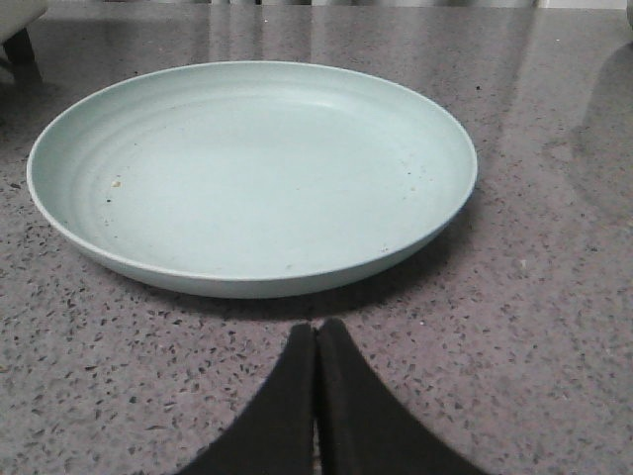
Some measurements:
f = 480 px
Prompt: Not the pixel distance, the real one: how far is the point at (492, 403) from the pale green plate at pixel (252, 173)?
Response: The distance is about 0.156m.

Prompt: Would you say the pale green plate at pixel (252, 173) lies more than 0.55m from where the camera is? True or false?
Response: False

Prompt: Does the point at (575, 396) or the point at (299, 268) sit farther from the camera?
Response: The point at (299, 268) lies farther out.

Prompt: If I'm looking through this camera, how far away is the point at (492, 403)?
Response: It's about 0.156m away.

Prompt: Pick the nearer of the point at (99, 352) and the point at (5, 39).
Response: That's the point at (99, 352).

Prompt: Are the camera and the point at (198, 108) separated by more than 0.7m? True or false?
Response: False

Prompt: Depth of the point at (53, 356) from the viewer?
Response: 0.162m.

